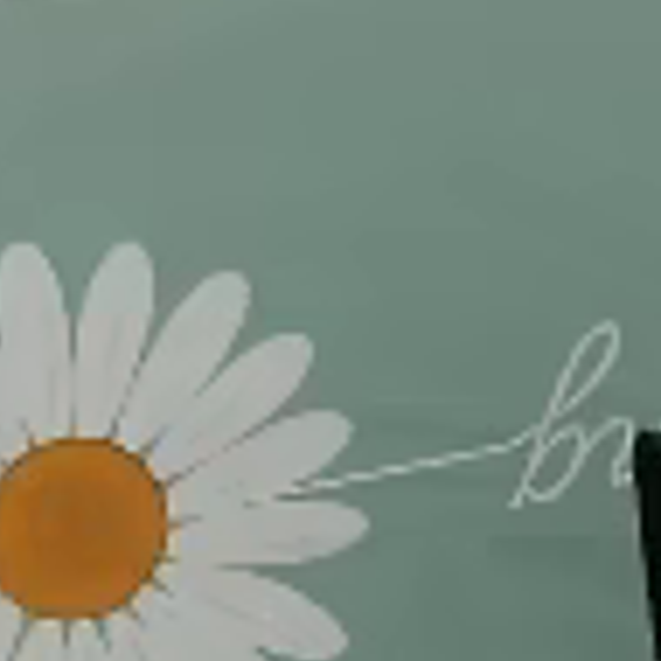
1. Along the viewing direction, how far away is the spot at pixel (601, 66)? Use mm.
Roughly 355 mm.
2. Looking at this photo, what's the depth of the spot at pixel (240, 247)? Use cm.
The camera is 34.0 cm from the spot at pixel (240, 247).
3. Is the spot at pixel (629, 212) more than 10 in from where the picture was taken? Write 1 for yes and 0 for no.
1
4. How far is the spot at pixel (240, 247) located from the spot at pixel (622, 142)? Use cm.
I get 8.6 cm.
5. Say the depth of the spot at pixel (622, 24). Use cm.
Around 35.5 cm.
